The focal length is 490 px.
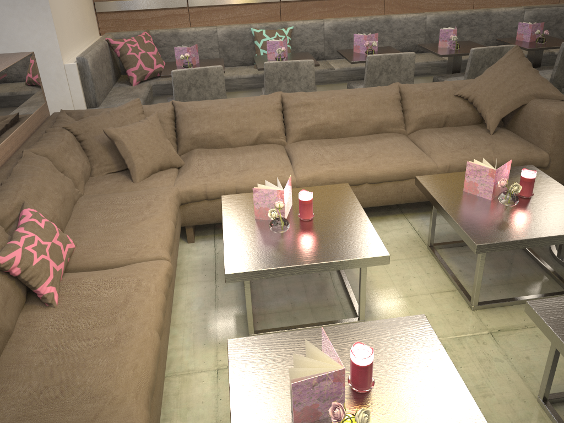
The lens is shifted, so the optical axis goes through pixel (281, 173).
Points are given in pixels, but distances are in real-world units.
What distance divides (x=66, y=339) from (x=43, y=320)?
0.46 ft

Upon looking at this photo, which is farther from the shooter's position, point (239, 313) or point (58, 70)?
point (58, 70)

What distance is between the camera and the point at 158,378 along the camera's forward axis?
1.60 metres

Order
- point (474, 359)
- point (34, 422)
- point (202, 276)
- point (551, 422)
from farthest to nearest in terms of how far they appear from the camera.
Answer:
point (202, 276) → point (474, 359) → point (551, 422) → point (34, 422)

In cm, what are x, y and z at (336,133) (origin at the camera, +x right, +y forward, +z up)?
(35, 310, 26)

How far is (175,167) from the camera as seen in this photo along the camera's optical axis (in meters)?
2.88

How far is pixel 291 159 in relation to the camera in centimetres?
296

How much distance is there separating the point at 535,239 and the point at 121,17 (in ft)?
13.6

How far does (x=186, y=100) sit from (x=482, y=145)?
206 centimetres

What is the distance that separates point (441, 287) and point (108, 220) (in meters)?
1.64

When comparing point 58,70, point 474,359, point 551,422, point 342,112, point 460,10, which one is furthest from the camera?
point 460,10

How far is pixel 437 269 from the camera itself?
8.21 feet

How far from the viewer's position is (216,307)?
2.31m

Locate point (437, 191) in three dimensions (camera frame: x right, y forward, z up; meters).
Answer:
(0.76, 2.39, -0.09)

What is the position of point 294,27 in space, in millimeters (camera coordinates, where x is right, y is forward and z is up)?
(127, 4784, 1434)

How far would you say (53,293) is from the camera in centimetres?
176

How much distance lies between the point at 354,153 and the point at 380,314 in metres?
1.02

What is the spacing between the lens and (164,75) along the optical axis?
151 inches

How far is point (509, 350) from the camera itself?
200 centimetres

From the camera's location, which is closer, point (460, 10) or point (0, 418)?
point (0, 418)

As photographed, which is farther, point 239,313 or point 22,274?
point 239,313

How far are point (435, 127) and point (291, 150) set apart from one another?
98 centimetres

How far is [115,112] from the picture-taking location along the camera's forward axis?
112 inches
